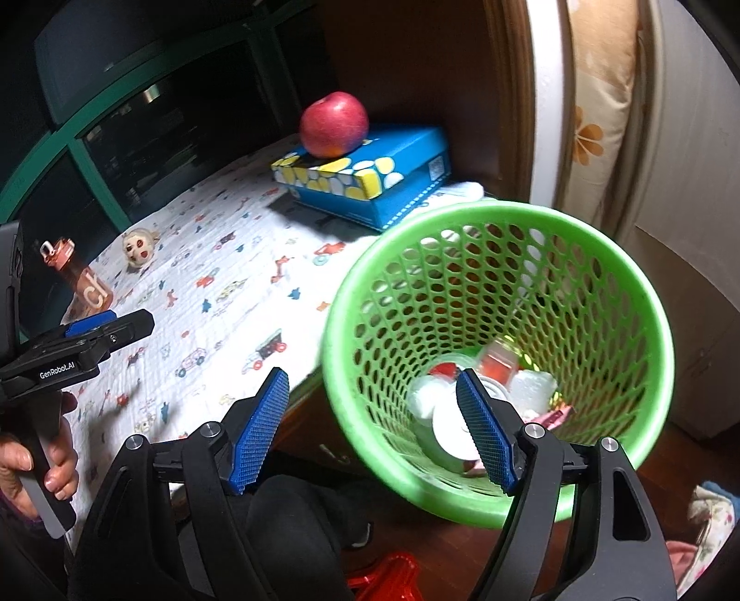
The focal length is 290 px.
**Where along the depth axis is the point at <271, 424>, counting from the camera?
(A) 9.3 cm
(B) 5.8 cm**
A

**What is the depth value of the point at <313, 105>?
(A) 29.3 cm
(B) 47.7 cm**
A

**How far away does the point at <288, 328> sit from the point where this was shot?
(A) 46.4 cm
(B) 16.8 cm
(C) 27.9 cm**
C

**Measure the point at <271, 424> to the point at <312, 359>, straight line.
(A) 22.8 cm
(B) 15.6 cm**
B

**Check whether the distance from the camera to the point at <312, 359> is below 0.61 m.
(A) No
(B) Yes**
B

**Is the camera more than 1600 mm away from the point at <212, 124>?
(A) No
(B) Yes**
A

